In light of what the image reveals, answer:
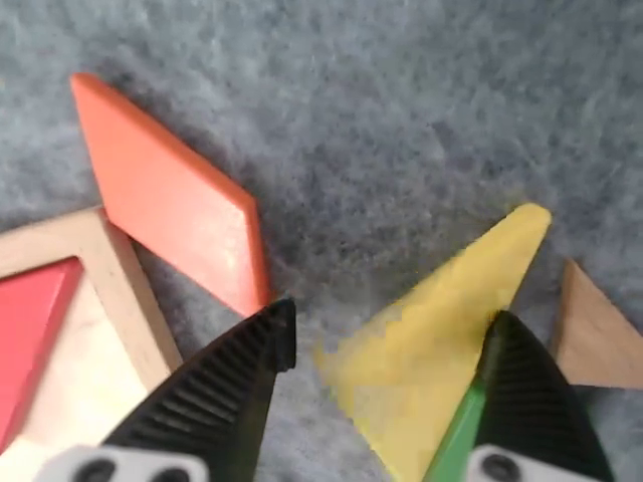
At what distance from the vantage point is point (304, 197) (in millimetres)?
115

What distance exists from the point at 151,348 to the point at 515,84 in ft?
0.36

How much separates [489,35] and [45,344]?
0.449ft

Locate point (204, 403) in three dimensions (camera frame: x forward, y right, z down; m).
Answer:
(0.088, -0.021, 0.032)

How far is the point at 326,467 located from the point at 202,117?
4.40 inches

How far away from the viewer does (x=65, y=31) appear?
0.343ft

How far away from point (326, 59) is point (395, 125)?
0.072 feet

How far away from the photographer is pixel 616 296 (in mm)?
121

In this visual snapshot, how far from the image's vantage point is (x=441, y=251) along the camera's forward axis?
119mm

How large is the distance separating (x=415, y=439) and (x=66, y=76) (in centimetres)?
13.2

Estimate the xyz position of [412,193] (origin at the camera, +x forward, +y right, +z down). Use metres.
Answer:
(0.114, 0.024, -0.011)

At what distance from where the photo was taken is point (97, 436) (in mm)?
142

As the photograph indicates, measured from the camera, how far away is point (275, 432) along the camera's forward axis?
141 millimetres

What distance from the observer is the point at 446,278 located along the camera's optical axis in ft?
0.39

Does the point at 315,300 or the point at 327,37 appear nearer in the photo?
the point at 327,37

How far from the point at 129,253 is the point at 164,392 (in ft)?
0.14

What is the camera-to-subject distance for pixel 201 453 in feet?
0.25

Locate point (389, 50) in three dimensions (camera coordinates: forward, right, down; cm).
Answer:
(10.4, 1.7, -4.2)

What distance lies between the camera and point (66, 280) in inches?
4.67

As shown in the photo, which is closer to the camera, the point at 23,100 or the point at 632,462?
the point at 23,100

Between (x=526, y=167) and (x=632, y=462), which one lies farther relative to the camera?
(x=632, y=462)
